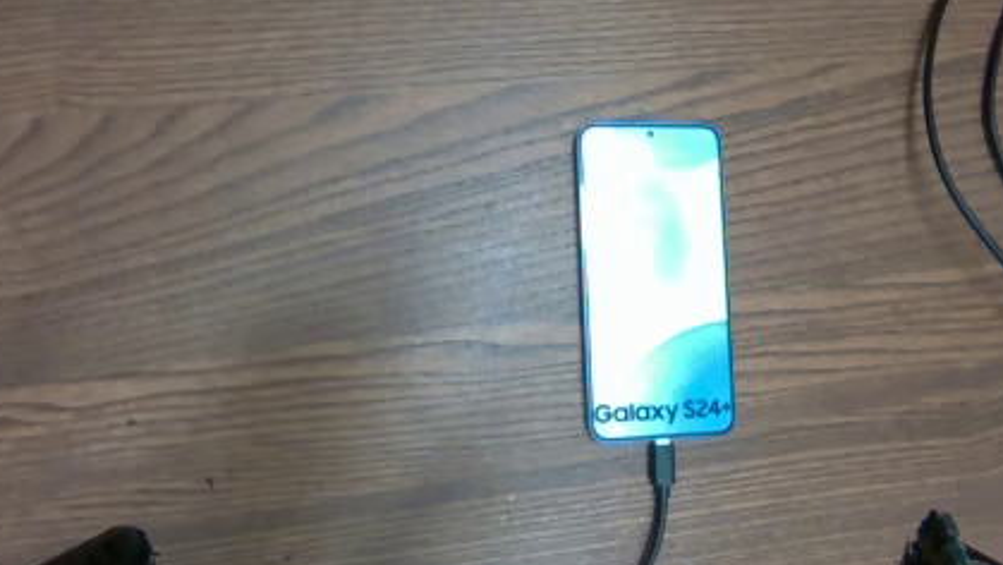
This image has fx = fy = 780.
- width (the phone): 3.0 inches
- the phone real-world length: 6.3 inches
